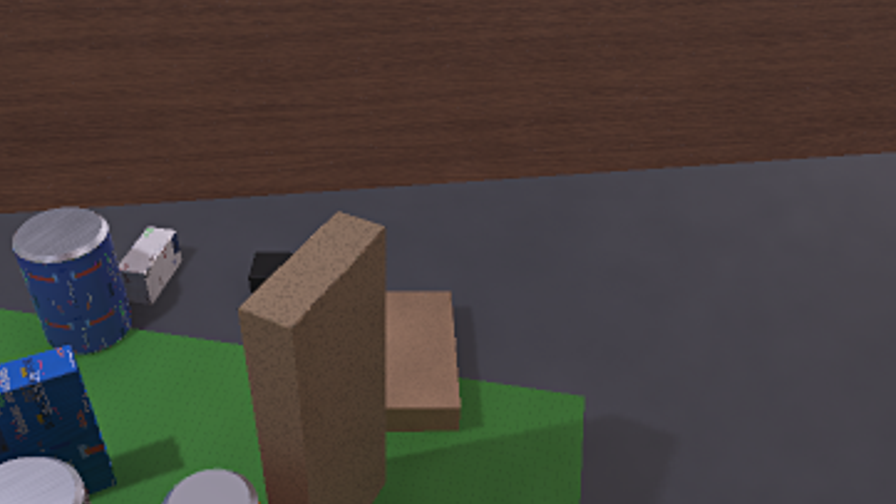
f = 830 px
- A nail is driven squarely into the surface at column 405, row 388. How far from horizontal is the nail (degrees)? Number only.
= 90
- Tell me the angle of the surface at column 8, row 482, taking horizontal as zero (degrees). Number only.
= 0
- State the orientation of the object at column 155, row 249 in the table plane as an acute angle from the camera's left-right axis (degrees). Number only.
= 80
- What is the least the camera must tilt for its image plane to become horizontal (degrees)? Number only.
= 52
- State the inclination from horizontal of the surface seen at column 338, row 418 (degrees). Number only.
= 90
